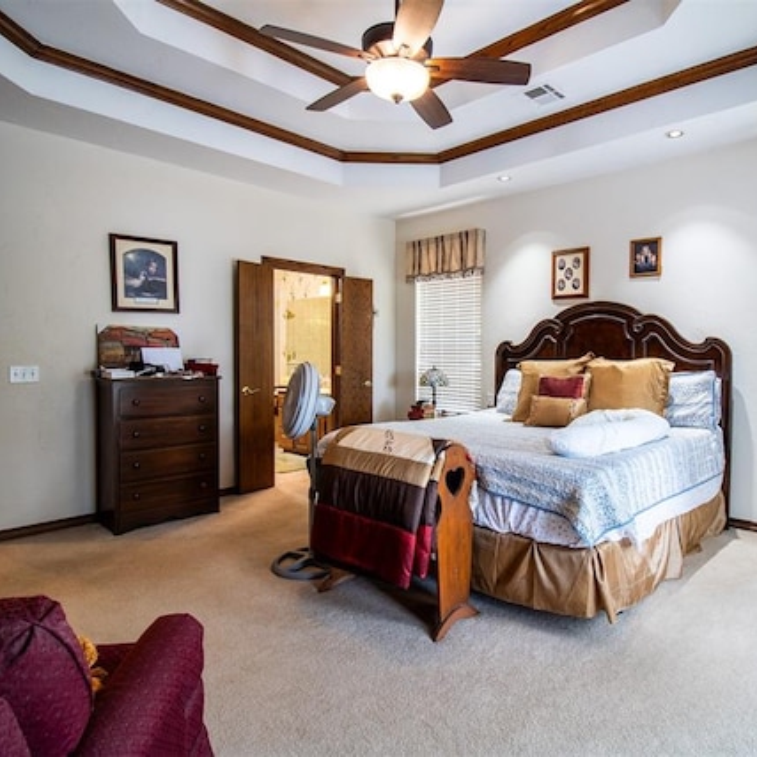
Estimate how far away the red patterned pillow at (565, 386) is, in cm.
408.6
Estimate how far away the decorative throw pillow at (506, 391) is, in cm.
478.1
